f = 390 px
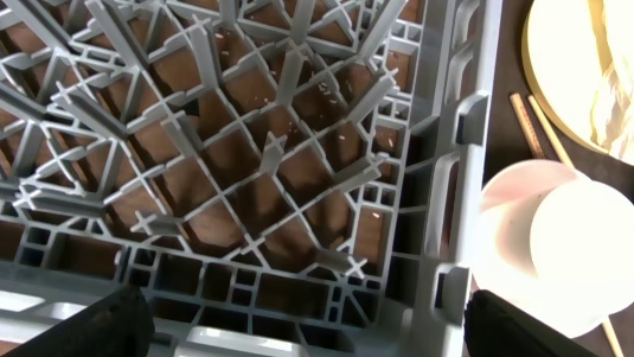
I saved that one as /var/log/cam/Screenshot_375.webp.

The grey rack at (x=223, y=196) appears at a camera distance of 26.3 cm.
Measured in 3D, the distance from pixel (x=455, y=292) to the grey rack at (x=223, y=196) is 15.6 cm.
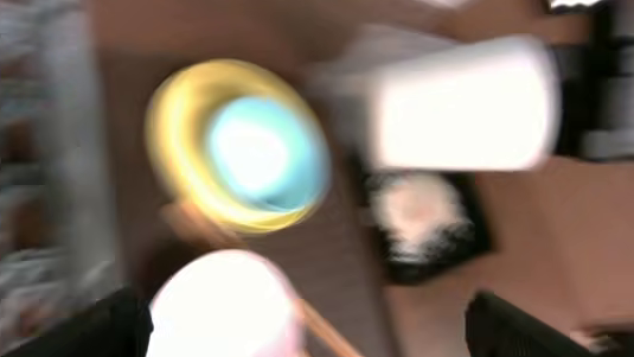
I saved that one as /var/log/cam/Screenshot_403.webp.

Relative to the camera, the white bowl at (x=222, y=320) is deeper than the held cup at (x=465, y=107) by 12.1 cm.
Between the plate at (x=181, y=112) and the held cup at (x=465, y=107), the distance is 26.6 cm.
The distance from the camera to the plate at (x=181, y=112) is 36.2 cm.
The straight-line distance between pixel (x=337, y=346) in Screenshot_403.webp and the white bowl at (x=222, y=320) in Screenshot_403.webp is 13.8 cm.
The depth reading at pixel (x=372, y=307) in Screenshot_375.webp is 27.5 cm.
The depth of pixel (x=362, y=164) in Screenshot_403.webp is 51.8 cm.
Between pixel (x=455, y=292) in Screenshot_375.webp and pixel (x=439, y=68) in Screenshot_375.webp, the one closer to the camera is pixel (x=455, y=292) in Screenshot_375.webp.
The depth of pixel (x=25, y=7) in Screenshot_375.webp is 20.8 cm.
